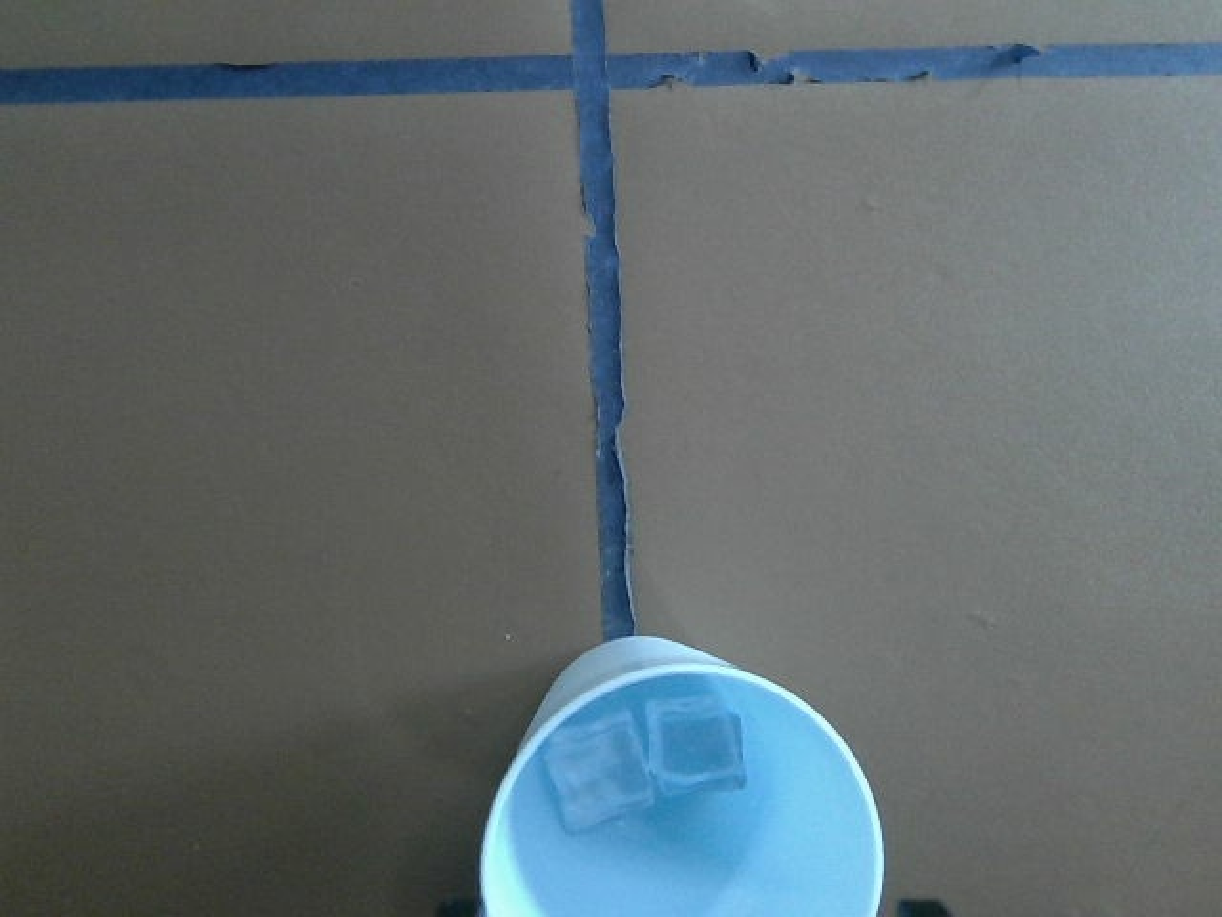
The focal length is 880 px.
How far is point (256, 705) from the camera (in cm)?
24.2
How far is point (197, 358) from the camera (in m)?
0.242
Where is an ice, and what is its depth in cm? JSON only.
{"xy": [596, 759], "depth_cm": 23.8}
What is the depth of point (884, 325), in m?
0.256
